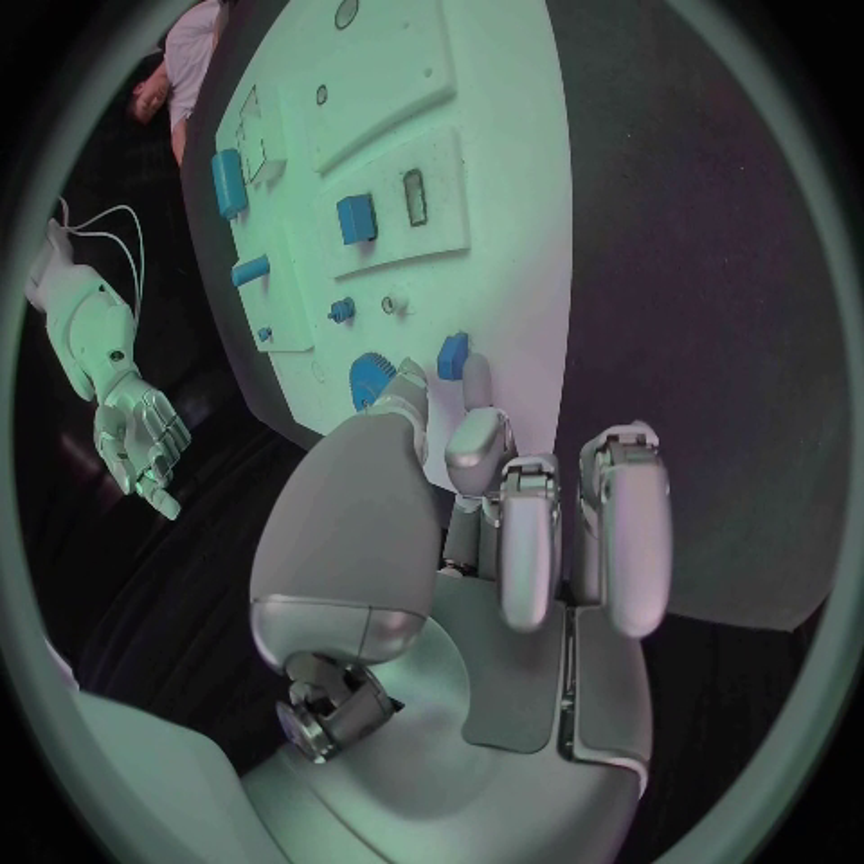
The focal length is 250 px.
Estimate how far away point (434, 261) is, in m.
0.13
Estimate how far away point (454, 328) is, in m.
0.15
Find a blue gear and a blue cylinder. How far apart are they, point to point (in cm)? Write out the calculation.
Blue gear: pixel (369, 373), depth: about 19.4 cm
Blue cylinder: pixel (256, 269), depth: about 18.4 cm
Difference across the image: about 15.5 cm
Depth difference = 19.4 - 18.4 = 1.0 cm
Total distance = sqrt(difference across the image^2 + depth difference^2) = sqrt(15.5^2 + 1.0^2) = 15.5 cm
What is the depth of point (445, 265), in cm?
13.0
